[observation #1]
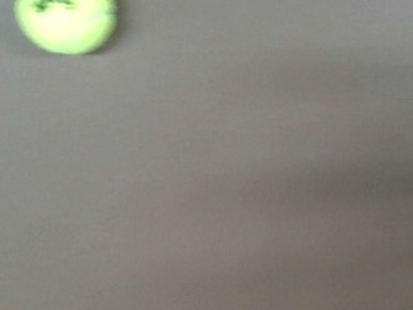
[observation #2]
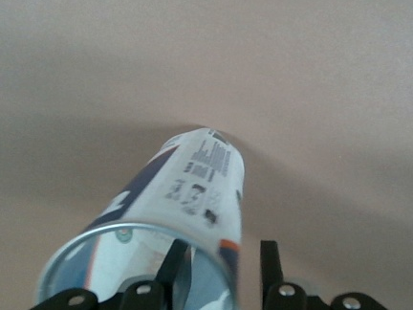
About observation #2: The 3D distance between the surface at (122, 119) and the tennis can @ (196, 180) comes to one hundred seventy-six millimetres.
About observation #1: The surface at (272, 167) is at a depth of five hundred sixty-nine millimetres.
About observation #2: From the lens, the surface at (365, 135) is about three hundred twenty-one millimetres away.
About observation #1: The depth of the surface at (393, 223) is five hundred eighty-nine millimetres.
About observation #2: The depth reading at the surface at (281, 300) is one hundred fourteen millimetres.
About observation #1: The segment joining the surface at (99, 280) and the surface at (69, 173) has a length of one hundred five millimetres.
